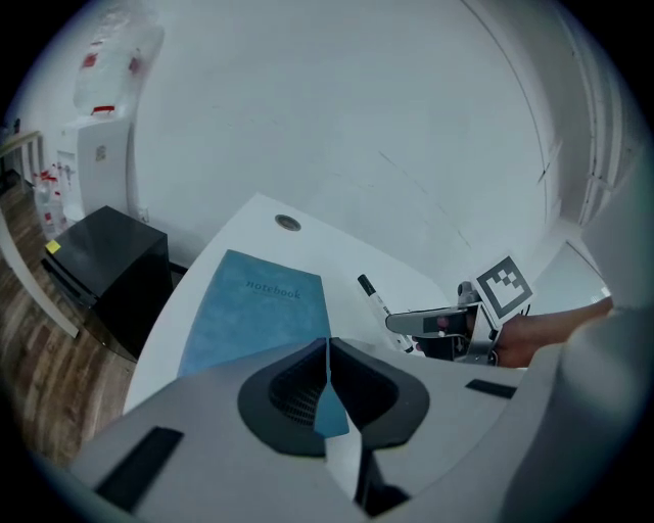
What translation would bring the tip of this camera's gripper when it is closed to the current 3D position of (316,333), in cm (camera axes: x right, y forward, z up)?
(-2.0, 6.4, -3.2)

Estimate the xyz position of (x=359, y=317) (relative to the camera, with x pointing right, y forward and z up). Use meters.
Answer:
(0.057, 0.252, -0.095)

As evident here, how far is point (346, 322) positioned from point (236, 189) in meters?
0.662

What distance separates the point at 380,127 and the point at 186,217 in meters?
0.953

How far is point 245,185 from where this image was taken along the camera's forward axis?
22.01 inches

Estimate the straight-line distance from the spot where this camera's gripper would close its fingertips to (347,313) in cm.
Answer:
14.4

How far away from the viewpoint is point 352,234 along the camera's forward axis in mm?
757

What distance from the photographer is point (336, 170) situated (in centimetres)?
56.7

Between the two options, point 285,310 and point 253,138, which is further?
point 253,138

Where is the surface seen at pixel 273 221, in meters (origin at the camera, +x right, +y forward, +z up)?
(-0.121, 0.337, 0.093)

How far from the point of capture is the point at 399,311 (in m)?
0.334

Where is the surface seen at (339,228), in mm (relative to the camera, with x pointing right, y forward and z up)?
(66, 728, 161)

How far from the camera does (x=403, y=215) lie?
28.13 inches

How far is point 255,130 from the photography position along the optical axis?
43.7 cm

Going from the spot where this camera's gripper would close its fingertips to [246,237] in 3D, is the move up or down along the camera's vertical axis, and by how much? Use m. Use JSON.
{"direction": "up", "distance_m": 0.096}

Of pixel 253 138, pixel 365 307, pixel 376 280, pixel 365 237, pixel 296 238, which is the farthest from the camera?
pixel 365 237

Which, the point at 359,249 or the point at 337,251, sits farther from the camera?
the point at 359,249

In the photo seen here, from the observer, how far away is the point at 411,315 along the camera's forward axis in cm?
18.3

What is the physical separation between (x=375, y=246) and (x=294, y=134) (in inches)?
25.54

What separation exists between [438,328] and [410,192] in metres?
0.688

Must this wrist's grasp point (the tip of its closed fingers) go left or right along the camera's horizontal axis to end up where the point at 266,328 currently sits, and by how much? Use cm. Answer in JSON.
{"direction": "left", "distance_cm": 7.1}

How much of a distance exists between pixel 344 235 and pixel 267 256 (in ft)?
1.013

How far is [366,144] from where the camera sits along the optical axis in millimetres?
509

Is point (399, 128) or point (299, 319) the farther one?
point (399, 128)

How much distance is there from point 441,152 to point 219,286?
911mm

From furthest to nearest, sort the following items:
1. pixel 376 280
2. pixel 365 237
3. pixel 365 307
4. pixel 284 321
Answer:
1. pixel 365 237
2. pixel 376 280
3. pixel 365 307
4. pixel 284 321

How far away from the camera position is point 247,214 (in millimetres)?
304
